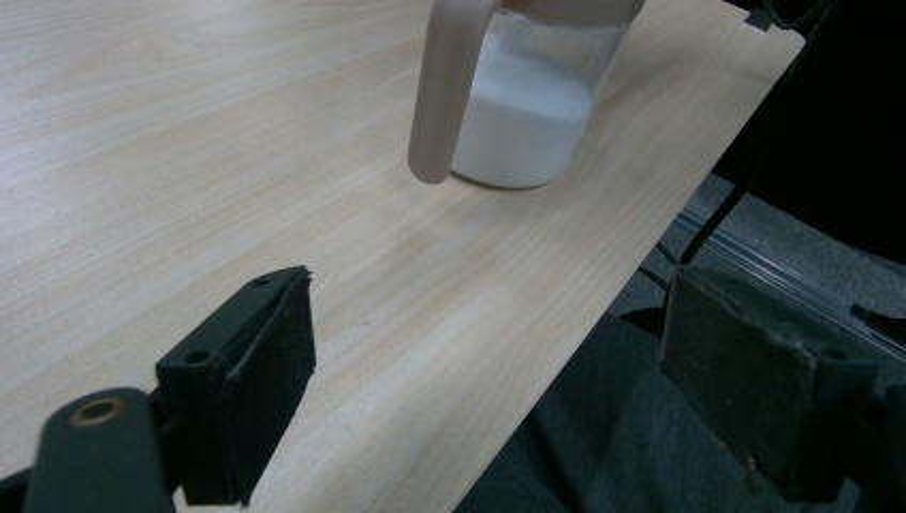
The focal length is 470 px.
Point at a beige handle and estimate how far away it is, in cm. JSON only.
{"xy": [454, 52], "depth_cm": 13.8}
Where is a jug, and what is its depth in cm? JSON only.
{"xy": [518, 58], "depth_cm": 16.4}
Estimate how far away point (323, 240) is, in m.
0.17
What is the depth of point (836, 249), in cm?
118.9
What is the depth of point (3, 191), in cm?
16.4
